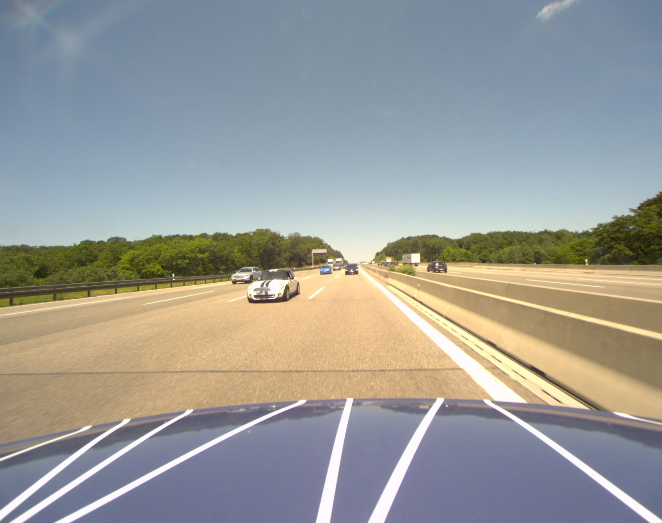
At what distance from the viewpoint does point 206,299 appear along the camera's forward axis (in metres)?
14.6

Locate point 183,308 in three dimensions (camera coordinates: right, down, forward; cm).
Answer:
(-601, 195, 1143)

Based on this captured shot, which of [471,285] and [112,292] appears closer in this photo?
[471,285]

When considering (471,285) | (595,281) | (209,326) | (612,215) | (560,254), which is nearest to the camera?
(209,326)

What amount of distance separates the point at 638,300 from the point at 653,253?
5701cm

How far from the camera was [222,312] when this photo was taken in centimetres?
1005

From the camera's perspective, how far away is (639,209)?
43.1 metres

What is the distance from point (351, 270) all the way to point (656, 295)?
2765 centimetres

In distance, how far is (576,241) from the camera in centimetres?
7412

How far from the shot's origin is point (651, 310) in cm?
707

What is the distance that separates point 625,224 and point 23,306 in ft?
247

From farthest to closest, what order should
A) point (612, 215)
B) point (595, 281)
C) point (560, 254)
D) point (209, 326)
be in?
1. point (560, 254)
2. point (612, 215)
3. point (595, 281)
4. point (209, 326)

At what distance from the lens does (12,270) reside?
7935 cm

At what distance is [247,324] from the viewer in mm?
7755

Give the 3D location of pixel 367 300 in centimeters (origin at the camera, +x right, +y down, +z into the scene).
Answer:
(154, 161, 1080)

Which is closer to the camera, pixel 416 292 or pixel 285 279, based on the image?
pixel 416 292

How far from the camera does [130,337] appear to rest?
22.8 feet

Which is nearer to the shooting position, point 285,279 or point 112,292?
point 285,279

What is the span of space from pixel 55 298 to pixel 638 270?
42007mm

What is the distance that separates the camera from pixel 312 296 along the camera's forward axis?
545 inches

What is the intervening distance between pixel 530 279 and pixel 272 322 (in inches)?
759

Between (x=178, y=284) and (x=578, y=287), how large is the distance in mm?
32808

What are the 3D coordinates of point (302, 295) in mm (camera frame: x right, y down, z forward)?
(-1441, 1839, 14307)
